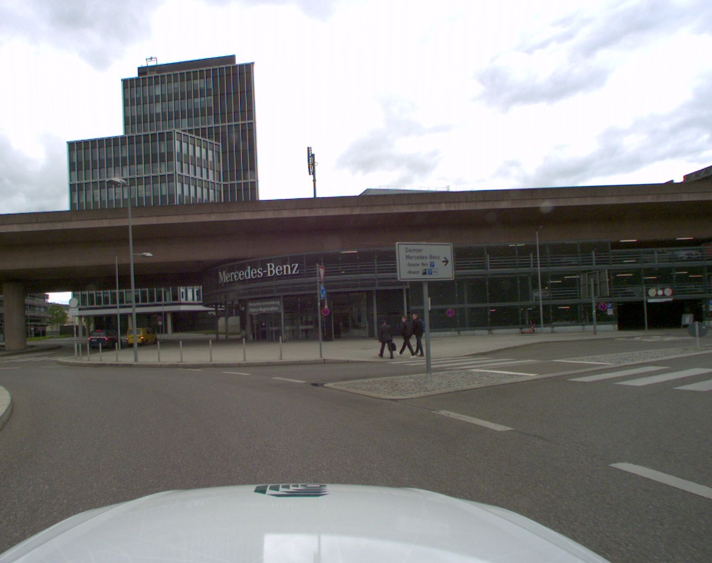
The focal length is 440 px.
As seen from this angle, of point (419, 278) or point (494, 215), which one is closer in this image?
point (419, 278)

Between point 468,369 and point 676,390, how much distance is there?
529 centimetres

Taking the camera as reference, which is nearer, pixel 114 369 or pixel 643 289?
pixel 114 369

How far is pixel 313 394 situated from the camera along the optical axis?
9.42 metres

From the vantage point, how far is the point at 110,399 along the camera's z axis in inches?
342

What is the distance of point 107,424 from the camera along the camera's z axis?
6.33 meters

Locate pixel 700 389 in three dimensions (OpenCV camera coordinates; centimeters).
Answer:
(625, 203, 923)

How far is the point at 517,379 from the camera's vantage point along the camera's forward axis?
434 inches

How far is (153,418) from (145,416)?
0.65 feet

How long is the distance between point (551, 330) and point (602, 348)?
1652 cm

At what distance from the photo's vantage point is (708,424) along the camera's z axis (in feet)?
21.0

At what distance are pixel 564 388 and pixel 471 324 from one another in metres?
30.8

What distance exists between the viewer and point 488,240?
43.0 meters

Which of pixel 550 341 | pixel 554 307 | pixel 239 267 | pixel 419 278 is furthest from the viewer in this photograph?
pixel 239 267

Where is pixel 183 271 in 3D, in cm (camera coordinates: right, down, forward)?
(-1857, -111, 4487)

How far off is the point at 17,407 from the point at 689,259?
46.0m

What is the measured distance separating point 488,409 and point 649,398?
9.91ft

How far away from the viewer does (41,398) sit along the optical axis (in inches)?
349

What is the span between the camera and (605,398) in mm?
8429

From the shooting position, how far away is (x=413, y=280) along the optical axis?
434 inches

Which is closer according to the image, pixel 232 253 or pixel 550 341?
pixel 550 341

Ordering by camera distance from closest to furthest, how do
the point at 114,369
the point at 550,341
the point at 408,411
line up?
the point at 408,411, the point at 114,369, the point at 550,341

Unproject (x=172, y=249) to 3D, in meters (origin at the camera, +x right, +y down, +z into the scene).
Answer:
(-17.04, -2.98, 38.81)
